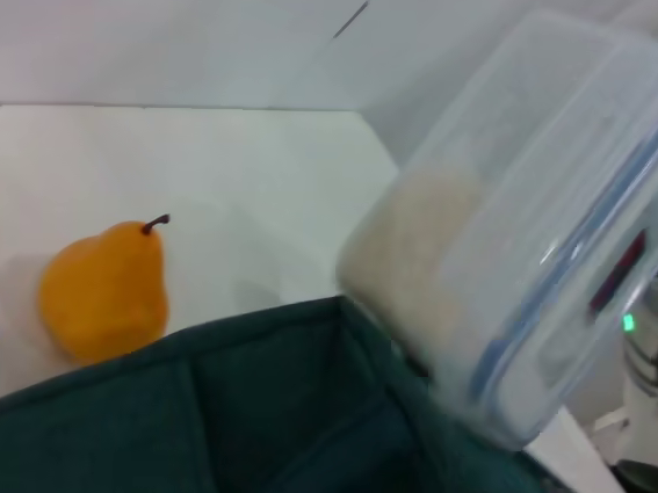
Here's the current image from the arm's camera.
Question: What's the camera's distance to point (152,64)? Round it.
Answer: 0.52 metres

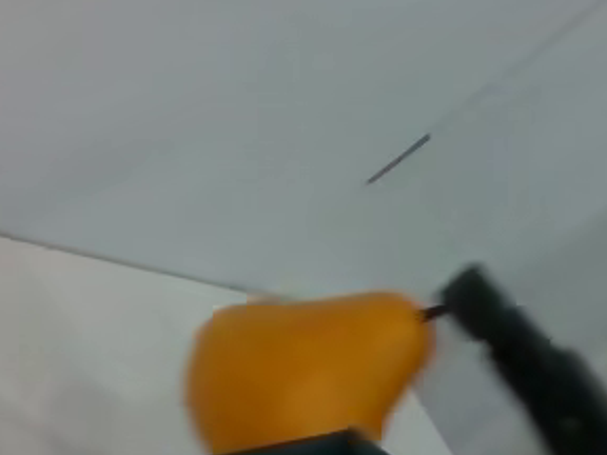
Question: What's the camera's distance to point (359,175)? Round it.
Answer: 0.69 metres

